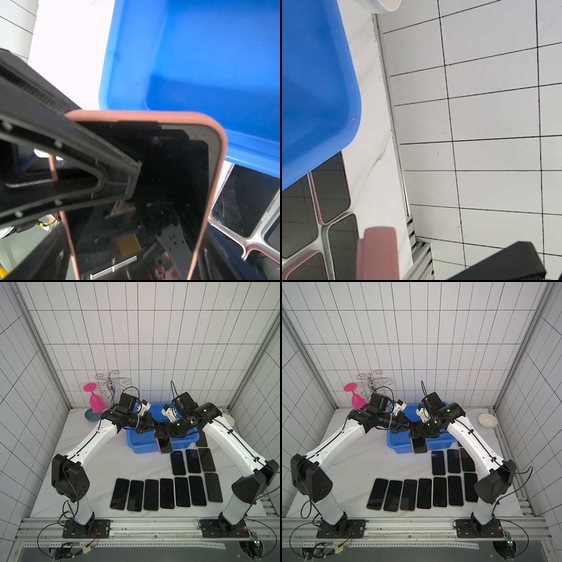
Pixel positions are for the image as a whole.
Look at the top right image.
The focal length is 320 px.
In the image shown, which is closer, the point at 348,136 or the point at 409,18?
the point at 348,136

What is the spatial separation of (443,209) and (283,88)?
0.483 m

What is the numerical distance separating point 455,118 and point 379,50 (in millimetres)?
197

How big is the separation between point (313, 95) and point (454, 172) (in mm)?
431

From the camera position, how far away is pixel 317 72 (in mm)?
302

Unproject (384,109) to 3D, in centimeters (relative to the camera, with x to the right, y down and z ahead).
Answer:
(-7.5, -5.3, 64.0)

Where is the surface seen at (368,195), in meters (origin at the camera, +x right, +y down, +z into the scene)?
(-0.098, 0.096, 0.576)

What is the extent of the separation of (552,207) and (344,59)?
0.492 m

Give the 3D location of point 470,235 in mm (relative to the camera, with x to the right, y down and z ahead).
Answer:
(102, 197, 712)

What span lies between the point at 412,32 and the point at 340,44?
15.02 inches

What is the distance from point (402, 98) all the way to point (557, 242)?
1.311 ft

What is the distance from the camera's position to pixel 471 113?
652mm

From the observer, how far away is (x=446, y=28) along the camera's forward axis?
2.082 feet

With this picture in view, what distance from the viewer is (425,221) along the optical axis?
0.744 m

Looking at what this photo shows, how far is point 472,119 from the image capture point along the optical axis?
654 millimetres

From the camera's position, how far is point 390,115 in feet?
2.300

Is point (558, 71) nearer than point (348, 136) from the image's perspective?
No

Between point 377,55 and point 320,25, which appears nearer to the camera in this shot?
point 320,25

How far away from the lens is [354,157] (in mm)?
542

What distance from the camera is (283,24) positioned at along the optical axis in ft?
0.981

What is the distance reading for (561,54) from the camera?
1.897 feet
